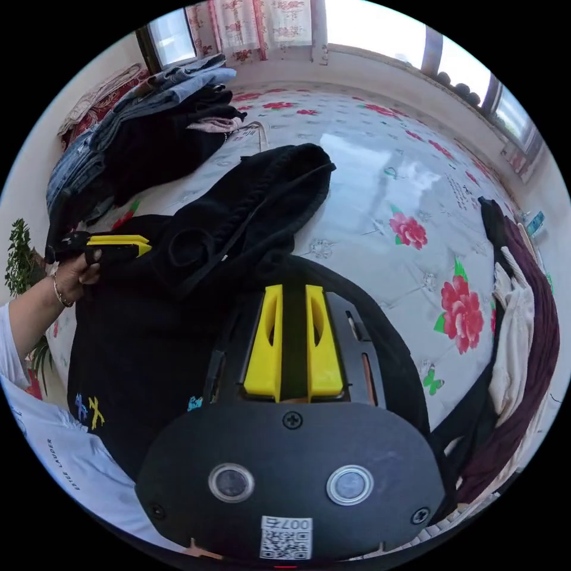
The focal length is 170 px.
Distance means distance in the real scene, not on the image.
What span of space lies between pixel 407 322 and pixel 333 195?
0.243m

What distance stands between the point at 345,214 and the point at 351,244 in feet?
0.198

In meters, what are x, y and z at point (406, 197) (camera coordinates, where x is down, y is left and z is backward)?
(-0.198, -0.253, -0.264)

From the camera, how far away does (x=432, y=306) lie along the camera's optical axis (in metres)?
0.201

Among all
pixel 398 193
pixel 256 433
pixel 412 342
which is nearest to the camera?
pixel 256 433

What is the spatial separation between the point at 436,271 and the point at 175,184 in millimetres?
589

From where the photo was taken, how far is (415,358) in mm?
183

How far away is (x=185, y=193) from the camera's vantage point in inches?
11.52

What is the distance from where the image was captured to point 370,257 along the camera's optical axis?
0.227 m

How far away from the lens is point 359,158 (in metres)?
0.302

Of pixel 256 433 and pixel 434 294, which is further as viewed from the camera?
pixel 434 294

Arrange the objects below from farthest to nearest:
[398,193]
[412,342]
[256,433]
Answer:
1. [398,193]
2. [412,342]
3. [256,433]

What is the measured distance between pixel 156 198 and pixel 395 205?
539 mm

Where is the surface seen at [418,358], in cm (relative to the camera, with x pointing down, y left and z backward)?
(9.6, -18.8, -18.2)

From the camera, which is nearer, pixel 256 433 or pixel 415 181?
pixel 256 433

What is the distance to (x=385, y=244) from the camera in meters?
0.233

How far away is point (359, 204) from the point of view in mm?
257

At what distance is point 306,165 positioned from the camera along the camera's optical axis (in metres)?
0.241

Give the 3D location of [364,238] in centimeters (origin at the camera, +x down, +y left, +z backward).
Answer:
(-8.1, -12.2, -23.7)

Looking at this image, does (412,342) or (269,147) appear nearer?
(412,342)

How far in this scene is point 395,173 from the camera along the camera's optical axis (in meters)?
0.288

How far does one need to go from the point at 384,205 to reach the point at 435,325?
22.6 centimetres

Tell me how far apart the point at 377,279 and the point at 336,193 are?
0.563 ft
